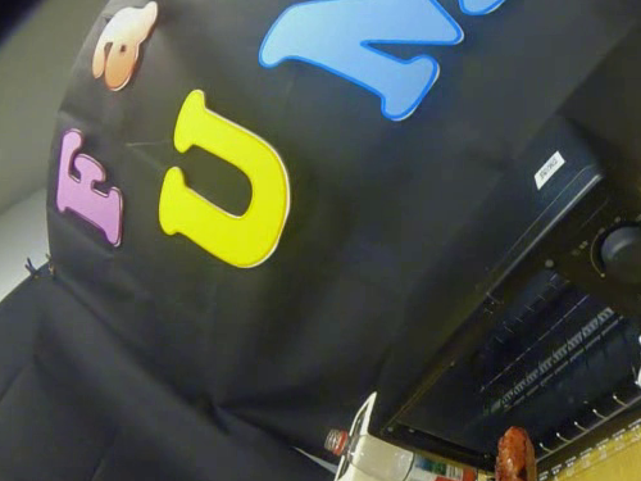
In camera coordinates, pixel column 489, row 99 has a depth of 0.493 meters.
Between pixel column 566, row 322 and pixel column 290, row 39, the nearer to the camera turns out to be pixel column 566, row 322.
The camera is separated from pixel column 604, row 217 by 0.185 meters.
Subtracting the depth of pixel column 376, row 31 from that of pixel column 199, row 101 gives 0.177 meters.
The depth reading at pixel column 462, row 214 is 0.581 meters.
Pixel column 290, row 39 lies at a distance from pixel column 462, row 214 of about 0.423 meters.
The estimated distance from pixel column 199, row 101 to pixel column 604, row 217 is 0.700 meters.
